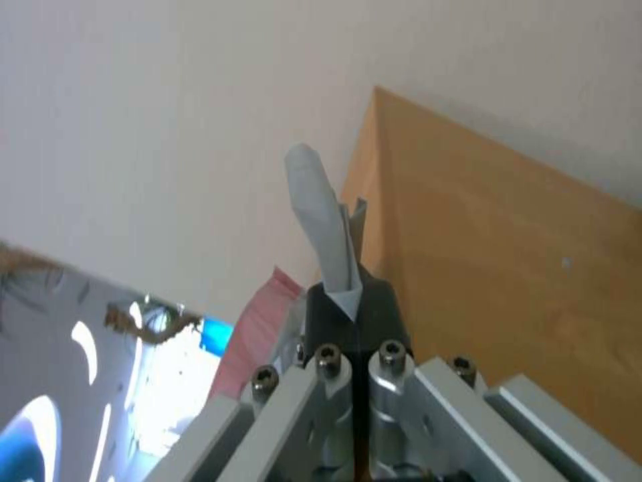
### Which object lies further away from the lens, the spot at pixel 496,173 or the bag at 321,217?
spot at pixel 496,173

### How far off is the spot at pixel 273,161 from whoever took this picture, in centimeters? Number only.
46

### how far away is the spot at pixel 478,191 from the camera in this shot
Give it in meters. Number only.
0.29

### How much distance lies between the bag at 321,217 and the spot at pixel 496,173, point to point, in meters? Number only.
0.28

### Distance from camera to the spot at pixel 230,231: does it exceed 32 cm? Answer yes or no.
Yes

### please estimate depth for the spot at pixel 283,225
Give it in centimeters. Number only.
51

